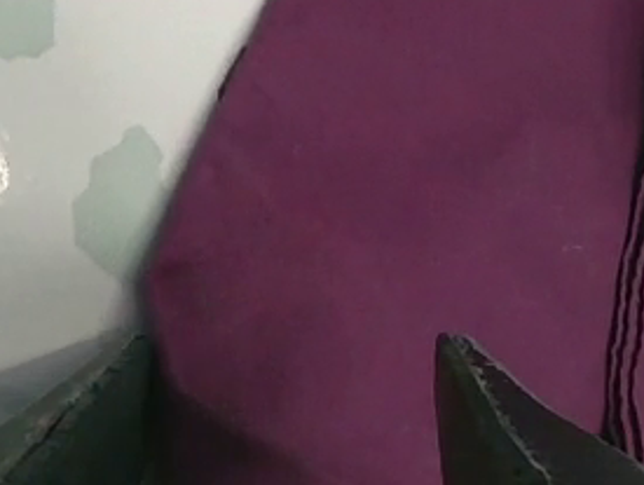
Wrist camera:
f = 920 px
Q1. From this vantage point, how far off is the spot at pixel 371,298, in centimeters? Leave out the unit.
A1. 19.6

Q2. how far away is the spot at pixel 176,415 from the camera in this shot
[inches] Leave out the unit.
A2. 6.1

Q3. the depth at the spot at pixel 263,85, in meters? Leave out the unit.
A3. 0.174

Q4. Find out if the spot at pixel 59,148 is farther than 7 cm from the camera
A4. yes

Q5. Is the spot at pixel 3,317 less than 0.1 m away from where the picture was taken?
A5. no

